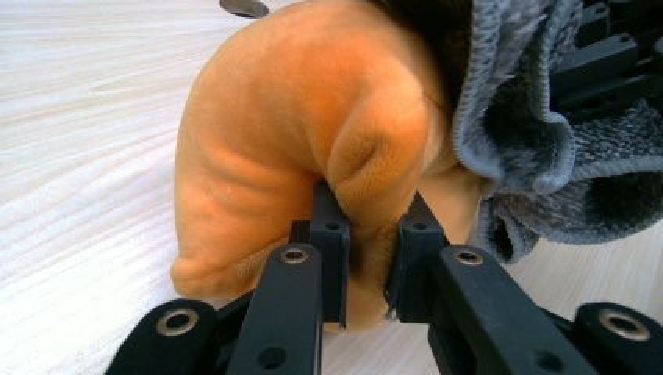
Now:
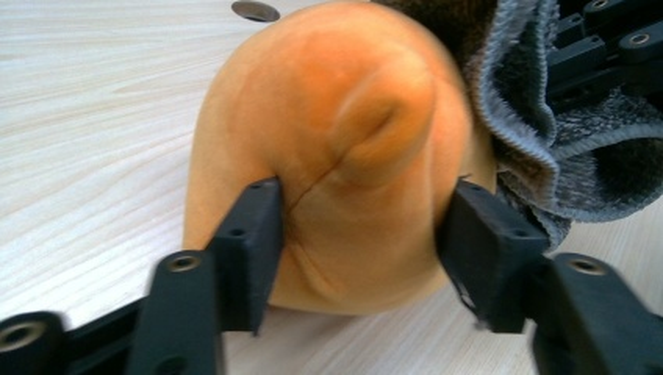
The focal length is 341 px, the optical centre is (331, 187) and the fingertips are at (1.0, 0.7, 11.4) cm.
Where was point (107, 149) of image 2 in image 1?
[82, 148]
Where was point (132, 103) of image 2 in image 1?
[111, 101]
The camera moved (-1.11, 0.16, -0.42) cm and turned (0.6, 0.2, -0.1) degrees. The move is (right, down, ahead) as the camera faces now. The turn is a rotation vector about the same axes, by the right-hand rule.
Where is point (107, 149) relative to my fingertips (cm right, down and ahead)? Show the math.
Same point in image 1: (82, 148)
Lens distortion: small
Without the rotation = (82, 148) rotated by (-0.6, -0.2, 0.1) degrees = (81, 151)
Disparity in x = 81 - 107 = -26 px
Pixels from centre = 81 - 331 = -250 px
Depth = (focal length * move right - pixels from centre * move ahead) / disparity = (341 * (-1.11) - (-250) * (-0.42)) / (-26) = (-378.51 - 105) / (-26) = -483.51 / (-26) = 18.6 cm
Right of the camera ≈ -12.4 cm
Down from the camera ≈ -2.1 cm
Offset = (right, down, depth) - fingertips = (-12.4, -2.1, 18.6) - (1.0, 0.7, 11.4) = (-13.4, -2.8, 7.2) cm
Between the fingers? no
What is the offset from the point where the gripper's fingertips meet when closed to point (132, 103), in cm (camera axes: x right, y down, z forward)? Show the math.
Same point in image 1: (111, 101)
Lens distortion: small
Without the rotation = (111, 101) rotated by (-0.6, -0.2, 0.1) degrees = (110, 104)
Disparity in x = 110 - 132 = -22 px
Pixels from centre = 110 - 331 = -221 px
Depth = (focal length * move right - pixels from centre * move ahead) / disparity = (341 * (-1.11) - (-221) * (-0.42)) / (-22) = (-378.51 - 92.82) / (-22) = -471.33 / (-22) = 21.4 cm
Right of the camera ≈ -12.6 cm
Down from the camera ≈ -5.3 cm
Offset = (right, down, depth) - fingertips = (-12.6, -5.3, 21.4) - (1.0, 0.7, 11.4) = (-13.6, -6.0, 10.0) cm
Between the fingers? no
